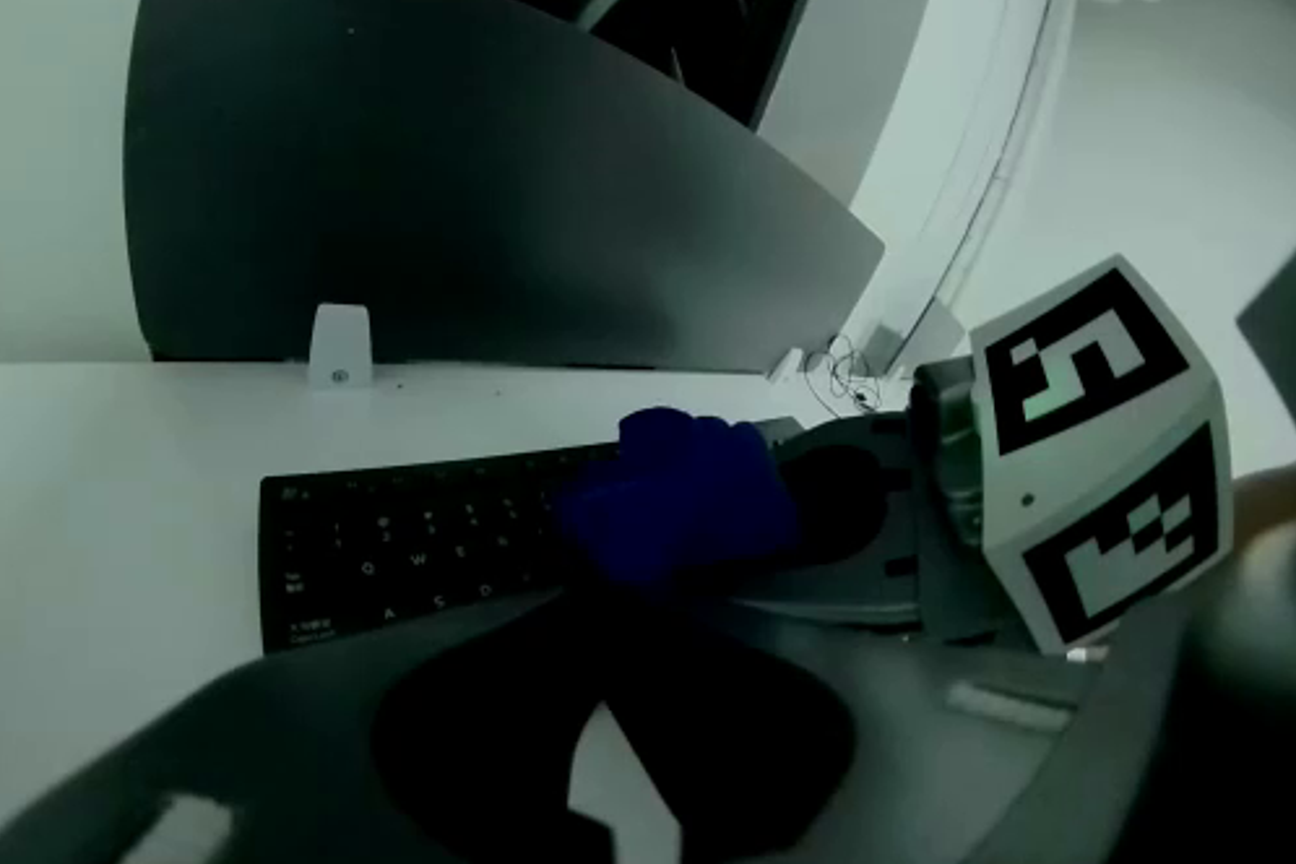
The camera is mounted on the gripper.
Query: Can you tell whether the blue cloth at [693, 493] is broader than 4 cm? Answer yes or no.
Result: yes
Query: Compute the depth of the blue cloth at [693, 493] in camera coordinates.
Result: about 13.1 cm
